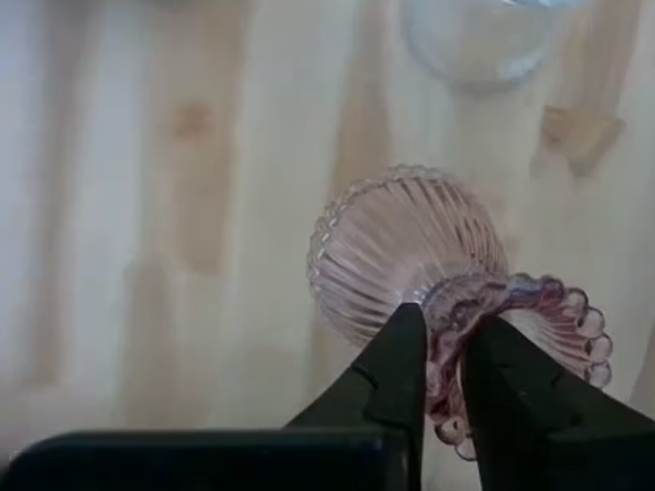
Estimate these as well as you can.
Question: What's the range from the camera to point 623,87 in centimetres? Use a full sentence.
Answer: Looking through the camera, point 623,87 is about 22.3 cm away.

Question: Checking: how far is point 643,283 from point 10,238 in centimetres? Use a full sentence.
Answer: Going straight from point 643,283 to point 10,238 covers 31.7 cm.

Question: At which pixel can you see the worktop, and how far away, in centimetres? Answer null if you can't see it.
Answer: 101,235, 25.4 cm

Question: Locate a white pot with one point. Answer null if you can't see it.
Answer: null

